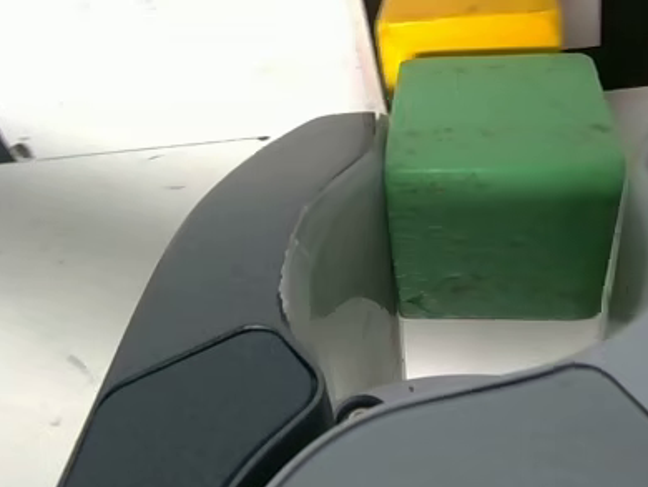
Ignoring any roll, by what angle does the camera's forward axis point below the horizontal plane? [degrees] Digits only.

46

